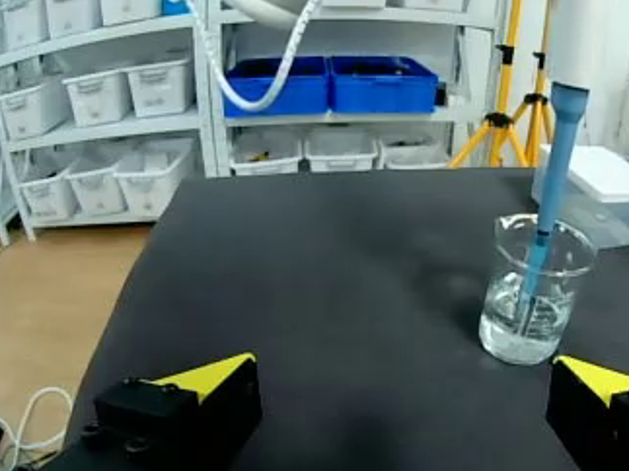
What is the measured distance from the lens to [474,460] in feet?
0.604

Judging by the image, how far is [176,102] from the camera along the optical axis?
64.36 inches

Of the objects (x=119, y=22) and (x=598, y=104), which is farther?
(x=598, y=104)

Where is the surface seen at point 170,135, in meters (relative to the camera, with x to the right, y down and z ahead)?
(-0.714, -0.466, 1.870)

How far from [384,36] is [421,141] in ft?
1.932

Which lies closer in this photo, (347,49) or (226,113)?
(226,113)

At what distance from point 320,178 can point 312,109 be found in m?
1.137

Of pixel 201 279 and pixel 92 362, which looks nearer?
pixel 92 362

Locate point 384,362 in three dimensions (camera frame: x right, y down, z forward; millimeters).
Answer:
(42, 82, 252)

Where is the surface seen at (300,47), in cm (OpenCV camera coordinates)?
(-10.4, -95.0, 195.6)

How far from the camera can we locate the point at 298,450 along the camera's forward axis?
0.666 ft

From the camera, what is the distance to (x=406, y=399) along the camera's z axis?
22.6 cm

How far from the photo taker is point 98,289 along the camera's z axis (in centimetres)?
154.0

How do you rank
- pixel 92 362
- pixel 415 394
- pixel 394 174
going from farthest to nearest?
pixel 394 174
pixel 92 362
pixel 415 394

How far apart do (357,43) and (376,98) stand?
0.626m

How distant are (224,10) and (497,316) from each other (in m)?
1.535

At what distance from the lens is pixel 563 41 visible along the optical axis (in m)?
0.142

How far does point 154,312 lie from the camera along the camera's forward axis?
0.999ft

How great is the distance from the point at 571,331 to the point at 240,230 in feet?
1.010

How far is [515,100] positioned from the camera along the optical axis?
6.614 feet

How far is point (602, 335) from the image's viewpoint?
24.2 centimetres

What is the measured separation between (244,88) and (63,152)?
1.225 meters

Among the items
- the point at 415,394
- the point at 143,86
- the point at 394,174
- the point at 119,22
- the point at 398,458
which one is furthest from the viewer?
the point at 143,86
